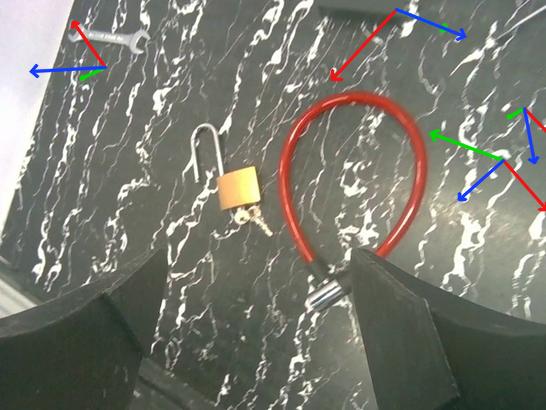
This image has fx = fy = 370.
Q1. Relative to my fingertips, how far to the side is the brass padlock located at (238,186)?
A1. left: 0.021 meters

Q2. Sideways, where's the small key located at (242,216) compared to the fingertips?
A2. left: 0.016 meters

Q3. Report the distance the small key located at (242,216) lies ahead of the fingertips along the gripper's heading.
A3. 0.211 meters

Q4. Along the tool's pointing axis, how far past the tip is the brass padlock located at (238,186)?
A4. 0.240 meters

